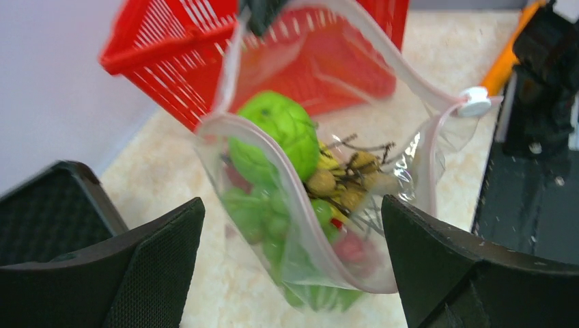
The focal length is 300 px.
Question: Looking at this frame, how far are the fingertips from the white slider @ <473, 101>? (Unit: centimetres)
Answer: 10.6 cm

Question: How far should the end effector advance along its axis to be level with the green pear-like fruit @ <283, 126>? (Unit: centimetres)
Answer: 5.9 cm

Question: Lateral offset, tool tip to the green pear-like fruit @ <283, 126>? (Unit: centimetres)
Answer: left: 0.7 cm

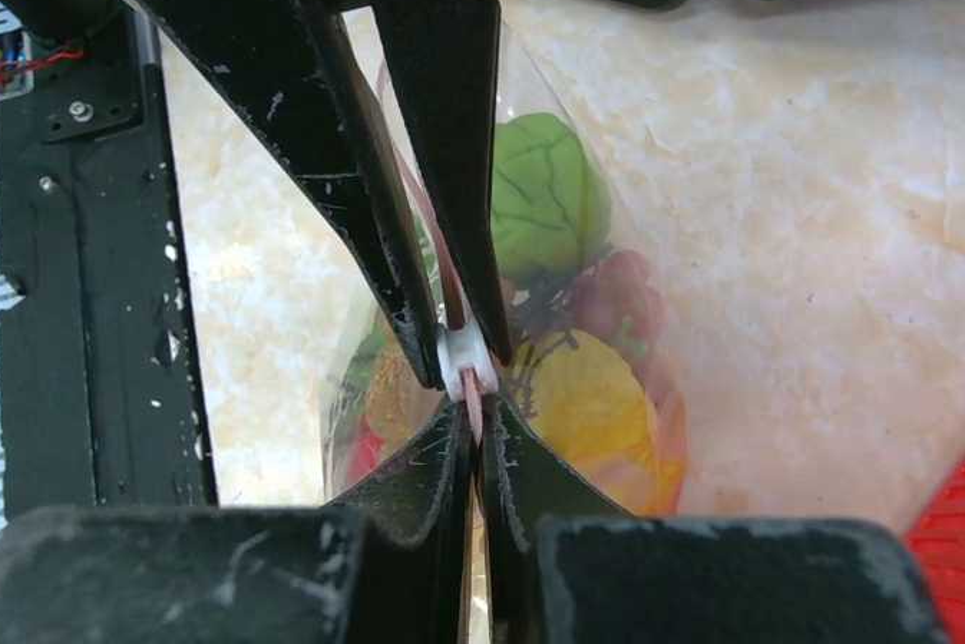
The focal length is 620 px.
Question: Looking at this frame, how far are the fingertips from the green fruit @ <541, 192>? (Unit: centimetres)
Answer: 12.3 cm

